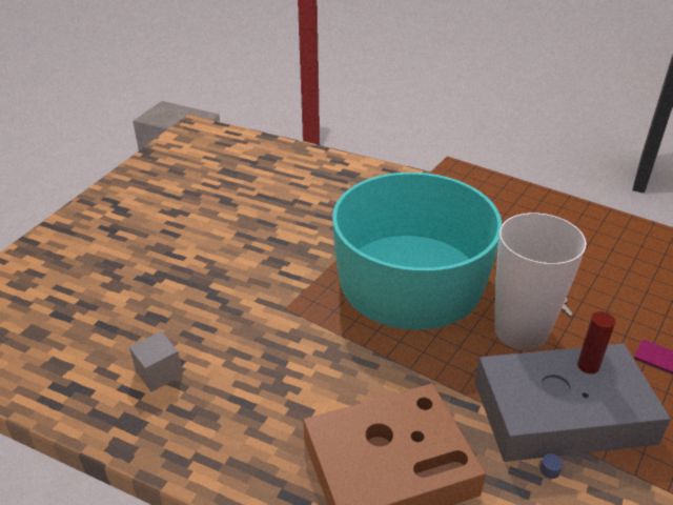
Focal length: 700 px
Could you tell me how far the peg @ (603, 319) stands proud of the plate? Around 61 mm
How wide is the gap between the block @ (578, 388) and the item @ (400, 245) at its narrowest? Around 77 mm
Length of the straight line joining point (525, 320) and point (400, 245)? Around 214 mm
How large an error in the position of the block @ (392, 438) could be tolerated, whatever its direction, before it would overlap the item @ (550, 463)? Around 61 mm
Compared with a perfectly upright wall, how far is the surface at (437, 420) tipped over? Around 90°
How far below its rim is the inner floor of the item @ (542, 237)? Around 122 mm
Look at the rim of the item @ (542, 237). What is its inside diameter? Around 79 mm
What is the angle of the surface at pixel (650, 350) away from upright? Around 90°
